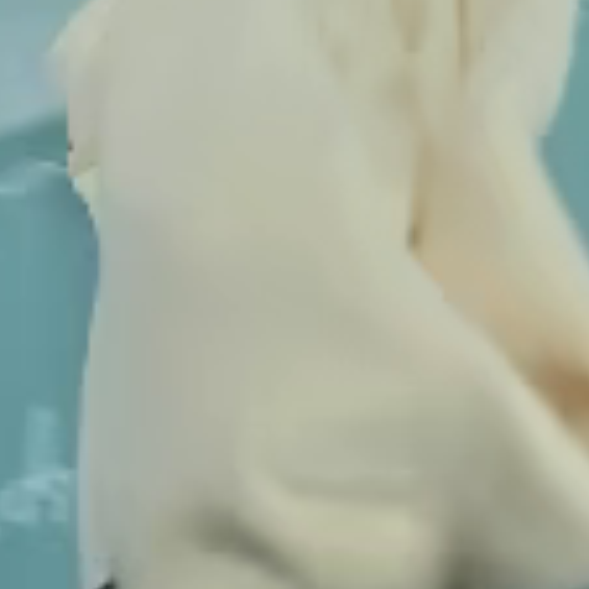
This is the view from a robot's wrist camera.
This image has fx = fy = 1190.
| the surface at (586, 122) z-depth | 418 mm |
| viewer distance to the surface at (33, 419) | 443 mm |
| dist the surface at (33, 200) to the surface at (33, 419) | 83 mm |
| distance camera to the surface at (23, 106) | 438 mm |
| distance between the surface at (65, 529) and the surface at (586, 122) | 238 mm |
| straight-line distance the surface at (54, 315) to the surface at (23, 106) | 78 mm |
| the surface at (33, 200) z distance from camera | 441 mm |
